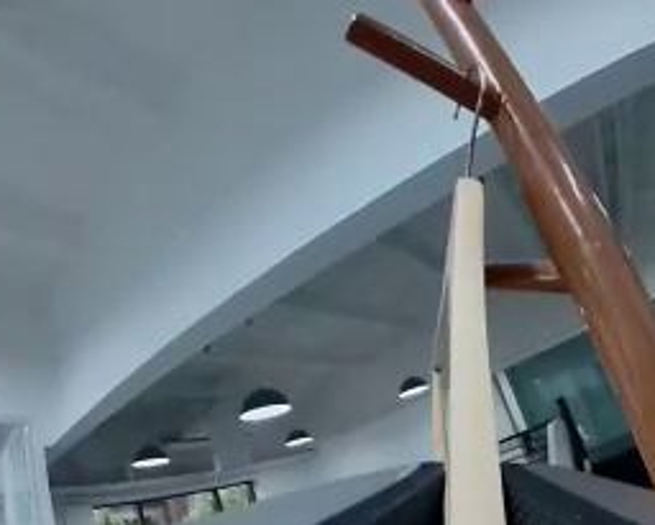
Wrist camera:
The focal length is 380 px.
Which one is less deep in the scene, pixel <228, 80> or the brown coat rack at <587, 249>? The brown coat rack at <587, 249>
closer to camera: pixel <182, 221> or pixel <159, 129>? Pixel <182, 221>
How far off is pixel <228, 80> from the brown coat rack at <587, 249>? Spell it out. Two hundred twenty-nine centimetres
